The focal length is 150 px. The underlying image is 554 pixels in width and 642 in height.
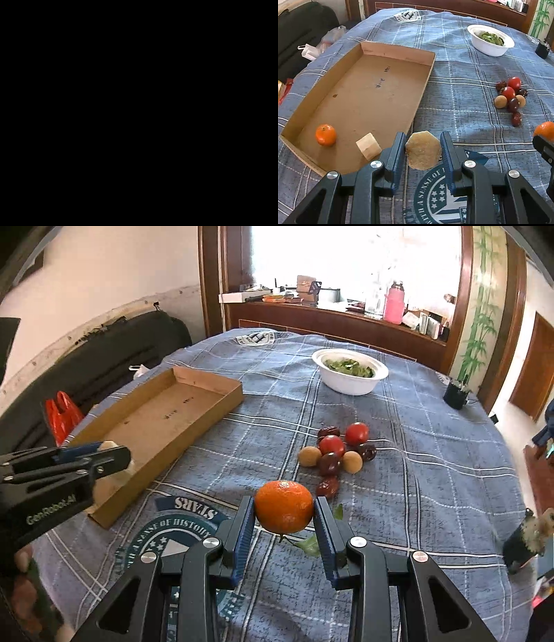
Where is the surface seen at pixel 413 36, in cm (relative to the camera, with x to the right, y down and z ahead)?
(-0.8, -23.8, 42.5)

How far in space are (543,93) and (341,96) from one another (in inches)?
19.34

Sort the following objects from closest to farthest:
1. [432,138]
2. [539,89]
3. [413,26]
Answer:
[432,138]
[539,89]
[413,26]

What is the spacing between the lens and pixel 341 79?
30.3 cm

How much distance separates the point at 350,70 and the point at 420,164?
0.982 feet

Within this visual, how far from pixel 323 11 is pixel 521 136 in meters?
1.40

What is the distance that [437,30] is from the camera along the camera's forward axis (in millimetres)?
451

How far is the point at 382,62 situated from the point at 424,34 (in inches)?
7.49

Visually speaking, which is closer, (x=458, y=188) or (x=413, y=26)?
(x=458, y=188)

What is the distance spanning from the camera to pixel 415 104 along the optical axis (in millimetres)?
265

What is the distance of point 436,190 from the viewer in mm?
181

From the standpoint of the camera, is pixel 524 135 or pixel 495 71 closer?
pixel 524 135

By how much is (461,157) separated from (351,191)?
6.9 centimetres

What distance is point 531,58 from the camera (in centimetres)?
38.3

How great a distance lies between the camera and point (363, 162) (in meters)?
0.20

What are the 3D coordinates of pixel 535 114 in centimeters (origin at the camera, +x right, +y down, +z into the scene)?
(26.2, 1.2, 25.1)

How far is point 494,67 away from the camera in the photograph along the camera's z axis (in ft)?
1.09

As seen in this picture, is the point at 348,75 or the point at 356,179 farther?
the point at 348,75

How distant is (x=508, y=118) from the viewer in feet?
0.81

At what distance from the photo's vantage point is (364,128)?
233mm

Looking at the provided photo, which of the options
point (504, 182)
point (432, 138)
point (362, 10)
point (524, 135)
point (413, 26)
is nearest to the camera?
point (504, 182)

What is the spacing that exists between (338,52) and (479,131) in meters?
0.39

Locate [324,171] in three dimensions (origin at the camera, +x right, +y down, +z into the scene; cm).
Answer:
(-14.3, 9.5, 18.8)
